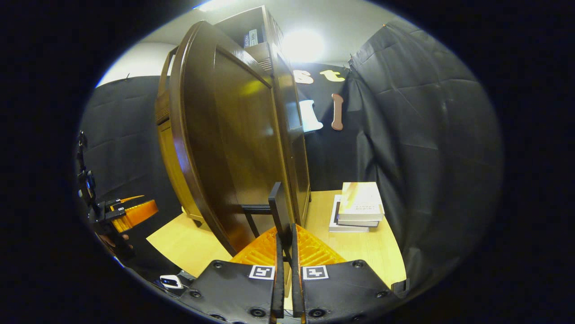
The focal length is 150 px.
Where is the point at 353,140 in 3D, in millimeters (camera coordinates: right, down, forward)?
(509, -220, 1024)

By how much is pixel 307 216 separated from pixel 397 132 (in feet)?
2.508

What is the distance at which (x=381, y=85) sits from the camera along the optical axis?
2.184ft

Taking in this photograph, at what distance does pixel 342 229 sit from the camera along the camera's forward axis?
0.472 metres

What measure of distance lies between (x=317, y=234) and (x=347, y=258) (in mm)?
175

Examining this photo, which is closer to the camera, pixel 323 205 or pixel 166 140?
pixel 166 140

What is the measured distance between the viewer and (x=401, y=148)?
0.667 meters

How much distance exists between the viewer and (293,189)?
0.364 m

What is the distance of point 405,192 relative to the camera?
2.152 ft

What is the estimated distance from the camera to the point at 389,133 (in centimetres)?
77.2

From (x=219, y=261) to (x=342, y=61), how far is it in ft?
5.959

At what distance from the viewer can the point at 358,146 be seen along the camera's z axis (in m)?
1.029

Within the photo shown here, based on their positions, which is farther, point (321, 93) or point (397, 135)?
point (321, 93)

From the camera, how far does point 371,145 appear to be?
0.974 m

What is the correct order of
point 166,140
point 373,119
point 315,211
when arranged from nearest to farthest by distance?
point 166,140 → point 315,211 → point 373,119

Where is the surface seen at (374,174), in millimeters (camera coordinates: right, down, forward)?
(710, 86, 1028)

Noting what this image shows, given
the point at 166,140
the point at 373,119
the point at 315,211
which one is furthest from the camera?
the point at 373,119

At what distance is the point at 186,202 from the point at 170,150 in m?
0.274

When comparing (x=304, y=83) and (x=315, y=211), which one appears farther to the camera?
(x=304, y=83)

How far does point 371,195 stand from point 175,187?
2.754 ft

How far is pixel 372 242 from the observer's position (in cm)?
37.4

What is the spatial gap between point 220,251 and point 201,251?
9.8 centimetres

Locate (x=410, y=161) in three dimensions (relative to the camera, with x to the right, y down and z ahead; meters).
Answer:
(0.688, -0.024, 0.591)
